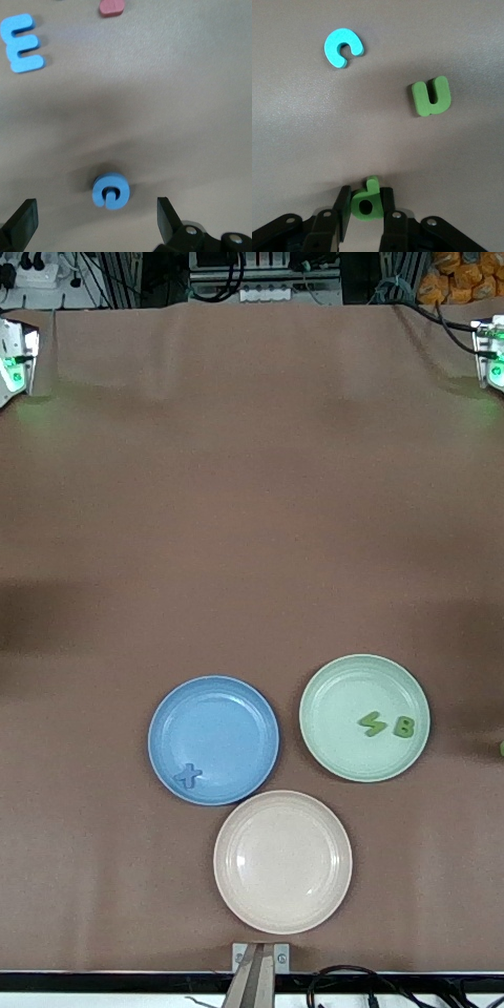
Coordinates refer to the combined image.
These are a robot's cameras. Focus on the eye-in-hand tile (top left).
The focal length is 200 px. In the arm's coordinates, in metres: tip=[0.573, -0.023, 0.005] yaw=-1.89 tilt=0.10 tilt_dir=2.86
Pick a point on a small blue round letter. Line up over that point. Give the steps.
Small blue round letter: pixel (111, 191)
Where the gripper would land: (98, 195)
Error right in the image ≈ 0.011 m
Error up in the image ≈ 0.003 m
Image right, in the arm's axes = (cos(yaw), sin(yaw)) = (cos(-1.89), sin(-1.89)) = (-0.314, -0.949)
Image up, in the arm's axes = (-sin(yaw), cos(yaw)) = (0.949, -0.314)
Move = error right × image right + error up × image up = 0.011 × (-0.314, -0.949) + 0.003 × (0.949, -0.314) = (-0.001, -0.011) m
New position = tip + move = (0.573, -0.023) + (-0.001, -0.011) = (0.572, -0.034) m
Length of the move = √((-0.001)² + (-0.011)²) = 0.011 m
Lined up before the move (within 0.02 m)? 0.011 < 0.02, so yes
